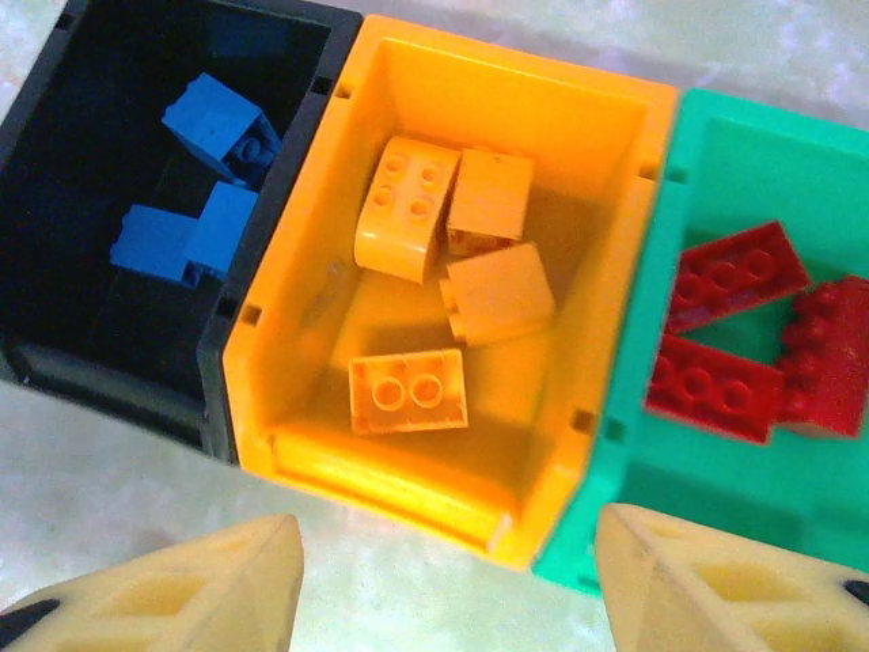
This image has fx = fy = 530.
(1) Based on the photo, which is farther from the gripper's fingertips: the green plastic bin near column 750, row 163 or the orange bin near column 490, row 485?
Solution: The green plastic bin
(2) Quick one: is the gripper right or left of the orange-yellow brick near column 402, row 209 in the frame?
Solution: Right
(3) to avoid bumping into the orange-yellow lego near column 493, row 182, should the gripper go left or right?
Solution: Left
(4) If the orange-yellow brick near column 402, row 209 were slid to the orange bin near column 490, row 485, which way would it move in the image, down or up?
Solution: Down
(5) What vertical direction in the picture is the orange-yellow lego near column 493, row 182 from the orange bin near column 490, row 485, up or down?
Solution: Up
